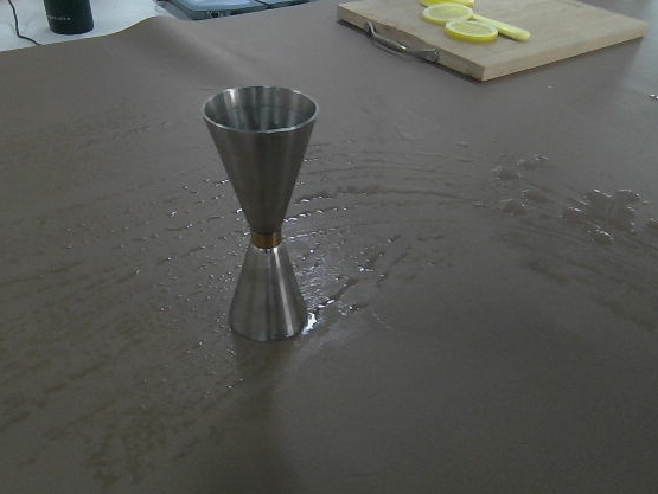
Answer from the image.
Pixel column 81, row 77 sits 51cm from the camera.
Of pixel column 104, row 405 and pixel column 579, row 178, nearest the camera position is pixel column 104, row 405.
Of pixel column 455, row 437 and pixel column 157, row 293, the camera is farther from pixel column 157, row 293.
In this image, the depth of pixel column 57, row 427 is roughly 23cm.
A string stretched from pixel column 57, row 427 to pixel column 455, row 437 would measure 17cm.
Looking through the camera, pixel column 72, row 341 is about 27cm away.
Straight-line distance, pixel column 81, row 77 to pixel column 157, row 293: 31cm.
